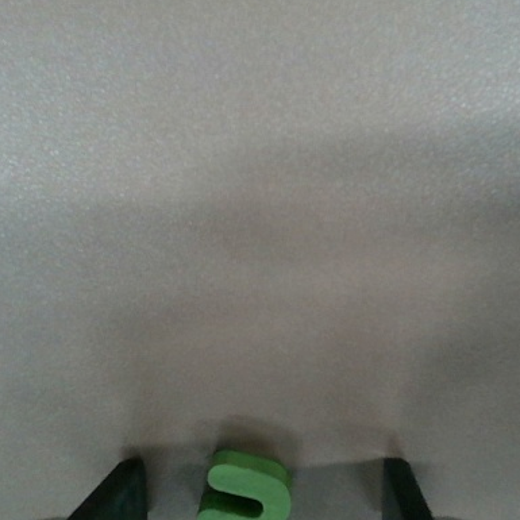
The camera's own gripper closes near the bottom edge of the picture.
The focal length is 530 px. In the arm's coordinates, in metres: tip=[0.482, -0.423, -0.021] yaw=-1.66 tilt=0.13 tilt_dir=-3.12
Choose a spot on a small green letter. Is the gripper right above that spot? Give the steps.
Small green letter: at (245, 497)
Spot straight below the gripper: (263, 499)
Gap right in the image ≈ -0.005 m
Gap up in the image ≈ 0.009 m
Image right, in the arm's axes = (cos(yaw), sin(yaw)) = (cos(-1.66), sin(-1.66)) = (-0.089, -0.996)
Image up, in the arm's axes = (-sin(yaw), cos(yaw)) = (0.996, -0.089)
Move = gap right * image right + gap up * image up = -0.005 * (-0.089, -0.996) + 0.009 * (0.996, -0.089) = (0.009, 0.004) m
New position = tip + move = (0.482, -0.423) + (0.009, 0.004) = (0.491, -0.419) m
Distance to move = sqrt(0.009^2 + 0.004^2) = 0.010 m
Lined up (within 0.02 m)? 0.010 < 0.02, so yes
